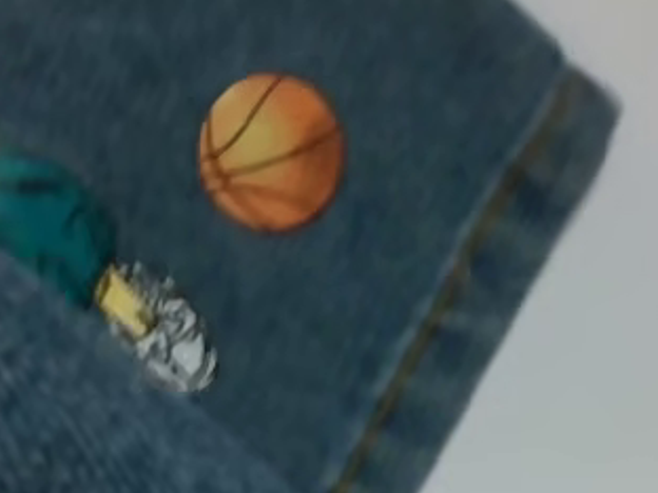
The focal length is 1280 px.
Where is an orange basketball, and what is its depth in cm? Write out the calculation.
Position in the image: (273, 152)
Endpoints: (272, 74), (272, 230)
Apparent size = 230 − 74 = 156 px
True size ≈ 2.9 cm
Depth = focal length × true size / apparent size = 1280 × 2.9 / 156 = 23.8 cm
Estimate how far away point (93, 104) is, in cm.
22.9
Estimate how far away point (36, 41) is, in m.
0.225
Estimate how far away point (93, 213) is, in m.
0.229
